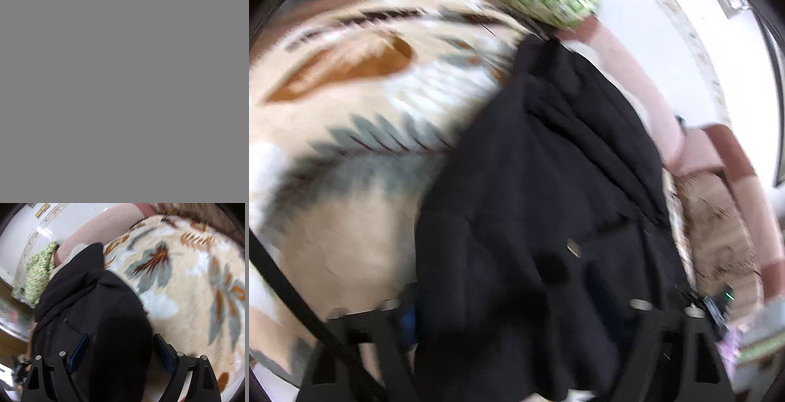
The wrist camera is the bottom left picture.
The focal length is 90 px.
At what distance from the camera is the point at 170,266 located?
0.517 feet

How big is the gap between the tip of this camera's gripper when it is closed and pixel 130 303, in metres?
0.047

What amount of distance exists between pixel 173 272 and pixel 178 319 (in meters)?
0.092

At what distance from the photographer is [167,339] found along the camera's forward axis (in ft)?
0.363

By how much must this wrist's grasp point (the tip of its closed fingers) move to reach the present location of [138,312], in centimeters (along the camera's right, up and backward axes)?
(2.4, 3.1, -0.4)

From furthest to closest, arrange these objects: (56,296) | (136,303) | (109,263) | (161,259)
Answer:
(109,263)
(56,296)
(161,259)
(136,303)

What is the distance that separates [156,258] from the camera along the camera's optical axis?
186 mm

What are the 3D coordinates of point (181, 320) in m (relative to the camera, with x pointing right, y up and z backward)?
(0.083, -0.017, -0.110)

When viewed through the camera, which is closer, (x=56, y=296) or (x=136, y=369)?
(x=136, y=369)

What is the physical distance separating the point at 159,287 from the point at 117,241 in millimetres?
374

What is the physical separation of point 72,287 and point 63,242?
0.570 meters

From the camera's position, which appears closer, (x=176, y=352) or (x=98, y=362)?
(x=176, y=352)

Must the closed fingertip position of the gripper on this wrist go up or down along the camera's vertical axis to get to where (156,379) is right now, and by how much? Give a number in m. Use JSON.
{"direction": "down", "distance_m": 0.054}

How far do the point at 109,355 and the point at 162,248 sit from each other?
26.0 centimetres

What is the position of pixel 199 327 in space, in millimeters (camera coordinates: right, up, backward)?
(102, -24, -89)

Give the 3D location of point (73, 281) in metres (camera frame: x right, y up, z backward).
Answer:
(-0.125, 0.072, -0.221)

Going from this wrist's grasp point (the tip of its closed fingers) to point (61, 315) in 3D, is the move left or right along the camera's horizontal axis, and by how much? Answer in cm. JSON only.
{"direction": "left", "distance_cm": 18.9}

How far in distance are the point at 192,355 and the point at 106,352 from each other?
108mm

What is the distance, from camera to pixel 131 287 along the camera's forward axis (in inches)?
7.61

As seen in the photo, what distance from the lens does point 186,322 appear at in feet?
0.340

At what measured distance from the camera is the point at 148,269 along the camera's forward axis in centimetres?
18.6

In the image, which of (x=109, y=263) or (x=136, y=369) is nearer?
(x=136, y=369)

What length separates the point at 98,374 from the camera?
0.093 metres

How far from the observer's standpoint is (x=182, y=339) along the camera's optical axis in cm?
9.8

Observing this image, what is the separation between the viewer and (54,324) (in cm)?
25.6

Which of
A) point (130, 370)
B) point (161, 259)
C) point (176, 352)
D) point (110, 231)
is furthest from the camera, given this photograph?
point (110, 231)

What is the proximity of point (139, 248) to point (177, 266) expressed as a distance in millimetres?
150
